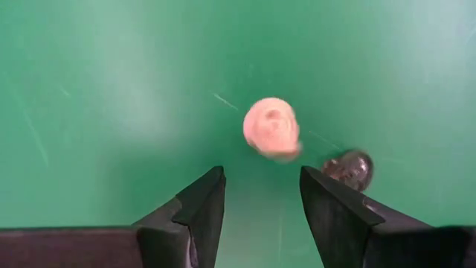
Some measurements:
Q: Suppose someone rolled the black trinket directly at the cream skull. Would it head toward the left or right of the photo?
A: left
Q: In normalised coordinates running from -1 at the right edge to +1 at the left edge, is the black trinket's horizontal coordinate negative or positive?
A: negative
